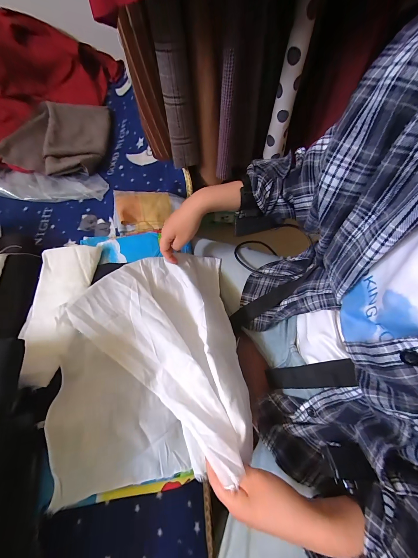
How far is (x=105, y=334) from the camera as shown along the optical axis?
0.42m

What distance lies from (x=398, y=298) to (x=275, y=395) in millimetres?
262

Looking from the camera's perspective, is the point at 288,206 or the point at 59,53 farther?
the point at 59,53

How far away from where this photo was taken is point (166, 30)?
0.40 meters

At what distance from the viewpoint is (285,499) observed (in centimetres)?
24.6

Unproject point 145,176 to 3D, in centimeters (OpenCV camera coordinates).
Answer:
(-17.4, -27.9, 67.3)

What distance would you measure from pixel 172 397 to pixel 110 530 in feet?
0.69

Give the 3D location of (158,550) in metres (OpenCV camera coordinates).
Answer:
(-0.074, 0.397, 0.343)

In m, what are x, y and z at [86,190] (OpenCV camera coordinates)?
(-0.321, -0.229, 0.643)

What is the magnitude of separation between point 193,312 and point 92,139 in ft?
2.04

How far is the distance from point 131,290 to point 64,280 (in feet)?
0.52

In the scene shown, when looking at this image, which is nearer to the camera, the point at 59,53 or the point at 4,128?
the point at 4,128

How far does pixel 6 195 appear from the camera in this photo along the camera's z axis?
0.63m

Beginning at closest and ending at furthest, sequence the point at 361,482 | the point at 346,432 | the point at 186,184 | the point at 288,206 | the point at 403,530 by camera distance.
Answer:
1. the point at 403,530
2. the point at 361,482
3. the point at 346,432
4. the point at 288,206
5. the point at 186,184

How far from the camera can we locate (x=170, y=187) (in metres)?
0.68

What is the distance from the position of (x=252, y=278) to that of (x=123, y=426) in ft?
1.09

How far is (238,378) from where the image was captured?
38.3 cm

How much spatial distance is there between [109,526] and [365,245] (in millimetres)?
510

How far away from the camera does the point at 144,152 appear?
2.348 feet

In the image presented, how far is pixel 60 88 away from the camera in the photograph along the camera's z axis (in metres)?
0.84

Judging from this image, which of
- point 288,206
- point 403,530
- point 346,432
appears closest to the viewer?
point 403,530

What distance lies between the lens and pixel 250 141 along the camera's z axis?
605mm
